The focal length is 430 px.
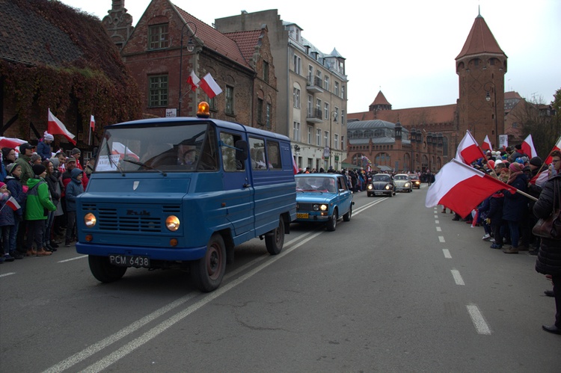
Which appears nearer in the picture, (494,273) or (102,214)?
(102,214)

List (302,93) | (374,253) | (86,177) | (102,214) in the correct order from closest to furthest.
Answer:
(102,214), (374,253), (86,177), (302,93)

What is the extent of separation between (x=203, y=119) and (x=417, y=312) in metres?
3.90

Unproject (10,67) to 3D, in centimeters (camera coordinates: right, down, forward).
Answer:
(-906, -400, 1452)

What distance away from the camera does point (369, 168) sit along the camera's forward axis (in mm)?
58781

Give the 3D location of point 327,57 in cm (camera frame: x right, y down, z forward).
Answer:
(627, -1697, 5700)

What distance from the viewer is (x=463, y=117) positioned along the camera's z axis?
257 ft

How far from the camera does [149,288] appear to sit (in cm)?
625

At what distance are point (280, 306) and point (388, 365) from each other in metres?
1.96

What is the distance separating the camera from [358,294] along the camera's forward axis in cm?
615

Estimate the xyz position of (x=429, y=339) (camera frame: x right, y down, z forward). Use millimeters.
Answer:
(1556, 1598, 4504)

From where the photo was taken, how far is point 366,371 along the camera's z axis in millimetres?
3748

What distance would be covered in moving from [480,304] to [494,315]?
439 millimetres

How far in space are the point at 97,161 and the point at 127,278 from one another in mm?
1902

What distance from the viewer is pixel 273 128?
1436 inches

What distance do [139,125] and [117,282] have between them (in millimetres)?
2417

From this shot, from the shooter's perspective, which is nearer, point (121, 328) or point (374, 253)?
point (121, 328)

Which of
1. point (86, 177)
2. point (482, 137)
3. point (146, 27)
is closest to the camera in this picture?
point (86, 177)

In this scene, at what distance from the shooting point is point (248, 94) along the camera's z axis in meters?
31.7

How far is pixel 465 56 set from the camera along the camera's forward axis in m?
77.8

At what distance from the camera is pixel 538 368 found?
3.89 metres

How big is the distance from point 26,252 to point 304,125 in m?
38.9
